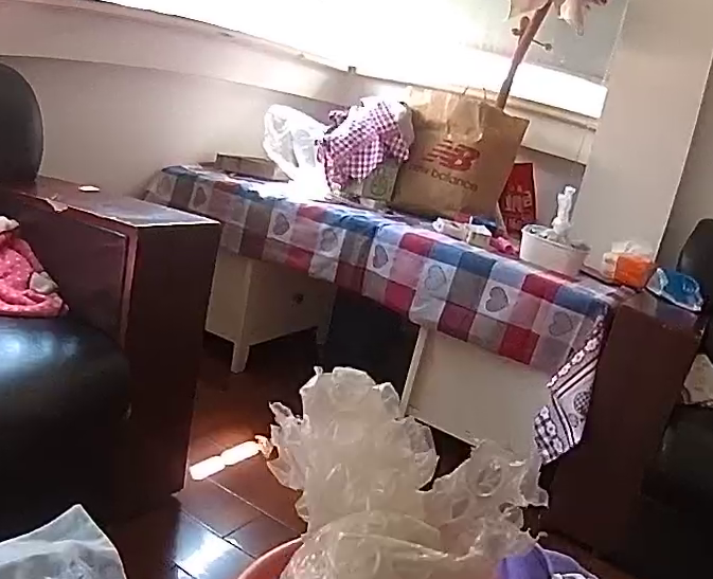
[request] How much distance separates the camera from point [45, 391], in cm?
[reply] 84.0 cm.
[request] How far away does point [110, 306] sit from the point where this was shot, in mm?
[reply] 973 mm.
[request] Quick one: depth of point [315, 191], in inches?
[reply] 71.0 in.
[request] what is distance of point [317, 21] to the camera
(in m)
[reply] 2.137 m.
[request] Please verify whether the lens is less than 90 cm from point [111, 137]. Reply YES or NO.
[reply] NO.
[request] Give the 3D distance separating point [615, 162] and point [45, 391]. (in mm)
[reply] 1577 mm.
